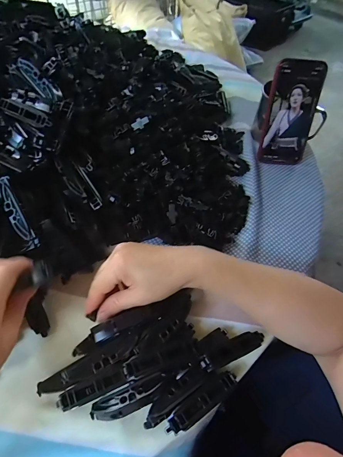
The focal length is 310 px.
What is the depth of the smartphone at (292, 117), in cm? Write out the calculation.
Edge pixels: (305, 59), (284, 164)
Real size across the view ≈ 17.2 cm
Apparent size = sqrt((305 - 284)^2 + (164 - 59)^2) = 107 px
Distance = focal length * real size / apparent size = 310 * 17.2 / 107 = 49.8 cm
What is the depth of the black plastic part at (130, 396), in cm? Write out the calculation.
Edge pixels: (90, 415), (171, 375)
Real size across the view ≈ 8.3 cm
Apparent size = sqrt((171 - 90)^2 + (415 - 375)^2) = 90 px
Distance = focal length * real size / apparent size = 310 * 8.3 / 90 = 28.6 cm
